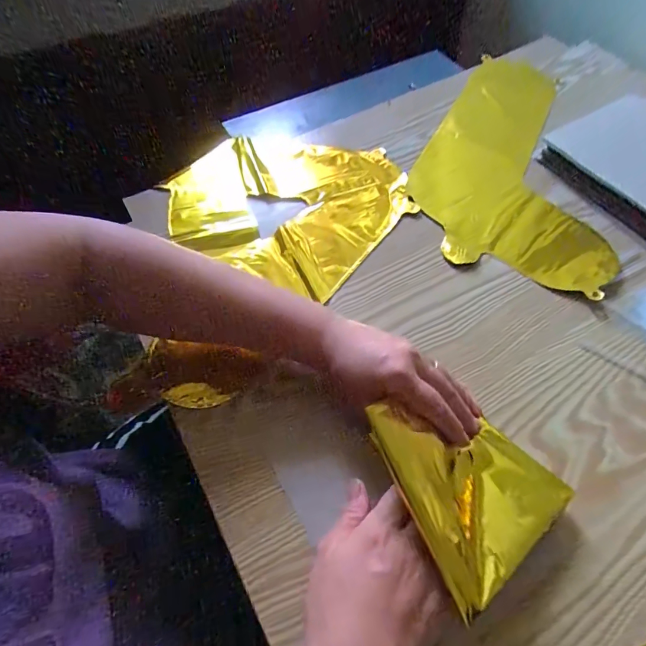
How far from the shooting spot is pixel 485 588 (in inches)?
9.74

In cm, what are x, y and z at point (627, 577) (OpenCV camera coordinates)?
(21.7, 18.2, 28.6)

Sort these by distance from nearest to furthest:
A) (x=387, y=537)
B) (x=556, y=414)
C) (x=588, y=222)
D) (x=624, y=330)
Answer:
(x=387, y=537) → (x=556, y=414) → (x=624, y=330) → (x=588, y=222)

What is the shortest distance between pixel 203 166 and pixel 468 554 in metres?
0.493

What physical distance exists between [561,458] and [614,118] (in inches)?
19.27

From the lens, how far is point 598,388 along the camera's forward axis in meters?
0.363

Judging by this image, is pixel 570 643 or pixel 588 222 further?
pixel 588 222

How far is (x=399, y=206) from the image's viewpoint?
1.558 feet

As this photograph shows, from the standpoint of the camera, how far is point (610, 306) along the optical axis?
0.401 m

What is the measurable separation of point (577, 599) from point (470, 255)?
0.311 meters

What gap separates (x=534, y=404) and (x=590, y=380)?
0.204ft

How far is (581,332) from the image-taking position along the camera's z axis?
39.1cm

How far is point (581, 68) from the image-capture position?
625 millimetres

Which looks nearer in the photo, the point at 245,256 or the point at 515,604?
the point at 515,604

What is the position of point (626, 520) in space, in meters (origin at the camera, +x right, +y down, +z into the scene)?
(0.230, 0.150, 0.304)

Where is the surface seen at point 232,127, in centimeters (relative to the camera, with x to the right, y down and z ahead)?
(-13.0, -28.3, 58.0)

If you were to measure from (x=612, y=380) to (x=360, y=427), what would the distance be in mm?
245

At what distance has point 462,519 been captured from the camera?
0.270m

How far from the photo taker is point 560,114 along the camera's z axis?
0.586 metres

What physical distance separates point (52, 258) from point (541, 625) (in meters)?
0.400

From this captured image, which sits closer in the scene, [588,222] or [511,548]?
[511,548]

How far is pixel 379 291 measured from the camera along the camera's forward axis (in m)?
0.415

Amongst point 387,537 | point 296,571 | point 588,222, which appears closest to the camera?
point 387,537
